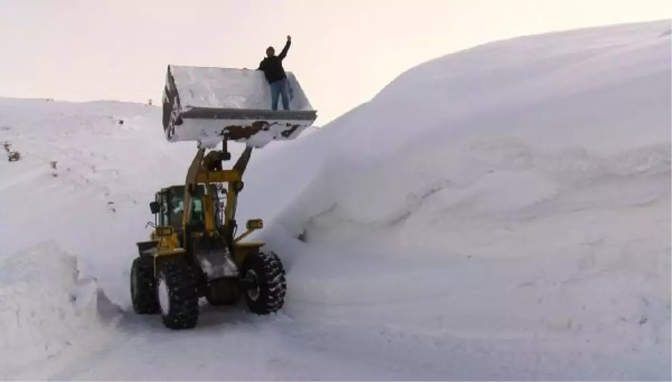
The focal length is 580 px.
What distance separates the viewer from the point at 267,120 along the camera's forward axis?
8.16 metres

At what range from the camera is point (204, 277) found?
26.6ft

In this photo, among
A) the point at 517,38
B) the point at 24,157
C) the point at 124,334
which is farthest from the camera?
the point at 24,157

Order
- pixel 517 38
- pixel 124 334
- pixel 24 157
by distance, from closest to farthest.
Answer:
pixel 124 334 → pixel 517 38 → pixel 24 157

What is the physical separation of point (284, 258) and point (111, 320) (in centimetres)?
273

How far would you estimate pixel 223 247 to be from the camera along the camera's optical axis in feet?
28.2

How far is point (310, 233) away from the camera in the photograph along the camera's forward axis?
32.4 ft

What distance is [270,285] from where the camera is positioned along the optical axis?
8.02m

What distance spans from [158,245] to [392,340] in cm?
460

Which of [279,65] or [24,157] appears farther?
[24,157]

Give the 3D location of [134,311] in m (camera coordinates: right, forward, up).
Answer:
(-3.27, 9.49, -1.96)

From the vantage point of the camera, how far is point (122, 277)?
1209cm

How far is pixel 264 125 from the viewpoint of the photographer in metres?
8.24

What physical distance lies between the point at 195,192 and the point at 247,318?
2.08 meters

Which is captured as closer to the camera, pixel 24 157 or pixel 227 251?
pixel 227 251

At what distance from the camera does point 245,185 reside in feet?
48.4

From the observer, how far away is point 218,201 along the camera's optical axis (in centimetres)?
912

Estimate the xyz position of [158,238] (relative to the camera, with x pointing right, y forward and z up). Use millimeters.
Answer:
(-3076, 10148, -831)

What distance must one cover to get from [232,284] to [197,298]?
53cm

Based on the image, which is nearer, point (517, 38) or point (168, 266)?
point (168, 266)

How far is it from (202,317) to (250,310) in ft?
2.36

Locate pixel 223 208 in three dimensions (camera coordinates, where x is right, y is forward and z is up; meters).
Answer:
(-1.75, 9.13, -0.28)

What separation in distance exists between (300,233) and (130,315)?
3018 millimetres
